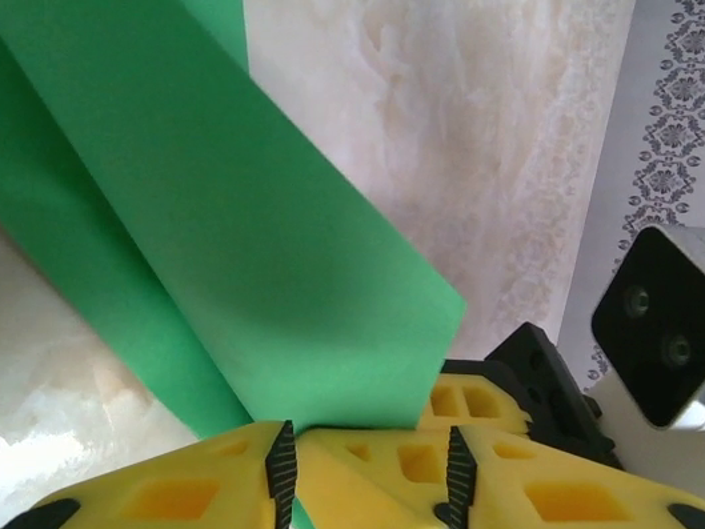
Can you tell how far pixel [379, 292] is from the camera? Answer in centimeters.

10.5

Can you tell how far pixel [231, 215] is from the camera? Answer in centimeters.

9.5

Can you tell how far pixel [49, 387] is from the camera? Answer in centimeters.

10.4

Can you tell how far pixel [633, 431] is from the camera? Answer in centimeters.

15.1

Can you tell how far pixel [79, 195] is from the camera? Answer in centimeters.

9.5

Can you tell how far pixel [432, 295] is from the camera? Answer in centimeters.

10.7

